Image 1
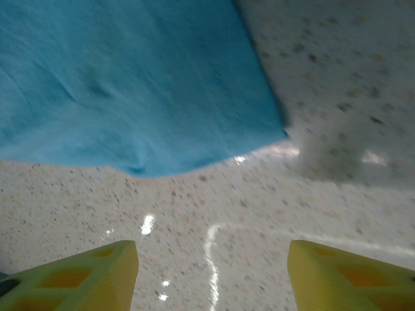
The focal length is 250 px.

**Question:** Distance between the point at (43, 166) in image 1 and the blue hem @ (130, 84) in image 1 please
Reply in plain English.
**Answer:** The Euclidean distance from the point at (43, 166) in image 1 to the blue hem @ (130, 84) in image 1 measures 10.8cm.

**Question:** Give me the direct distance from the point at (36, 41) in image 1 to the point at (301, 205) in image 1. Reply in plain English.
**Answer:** In the real scene, the point at (36, 41) in image 1 and the point at (301, 205) in image 1 are separated by 13.8cm, point to point.

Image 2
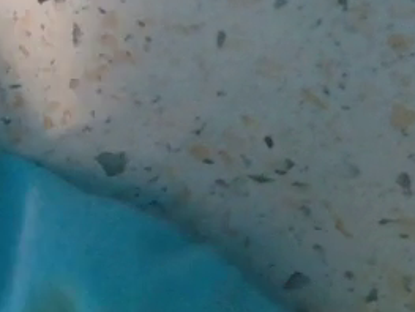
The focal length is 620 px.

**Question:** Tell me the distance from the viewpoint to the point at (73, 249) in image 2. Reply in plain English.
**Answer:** The point at (73, 249) in image 2 sits 8.5cm from the camera.

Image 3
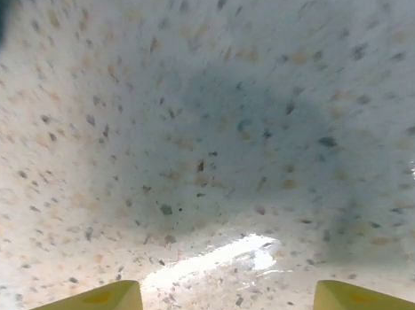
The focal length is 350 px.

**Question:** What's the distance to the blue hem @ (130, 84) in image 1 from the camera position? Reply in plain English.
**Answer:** The camera's distance to the blue hem @ (130, 84) in image 1 comes out to 10.9cm.

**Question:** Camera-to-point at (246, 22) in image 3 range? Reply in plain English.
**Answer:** The estimated depth of the point at (246, 22) in image 3 from the camera is 8.5cm.

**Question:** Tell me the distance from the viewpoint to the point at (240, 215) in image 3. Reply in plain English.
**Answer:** The z-distance from the camera to the point at (240, 215) in image 3 is 10.1cm.

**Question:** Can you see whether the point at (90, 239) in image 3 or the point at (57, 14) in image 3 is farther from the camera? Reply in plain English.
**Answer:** Of the point at (90, 239) in image 3 and the point at (57, 14) in image 3, the one with the larger depth is the point at (90, 239) in image 3.

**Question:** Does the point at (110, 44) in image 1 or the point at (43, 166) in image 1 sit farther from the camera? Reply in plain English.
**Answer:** Looking at the point at (110, 44) in image 1 and the point at (43, 166) in image 1, the one further back is the point at (43, 166) in image 1.

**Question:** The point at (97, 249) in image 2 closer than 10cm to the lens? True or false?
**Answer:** true

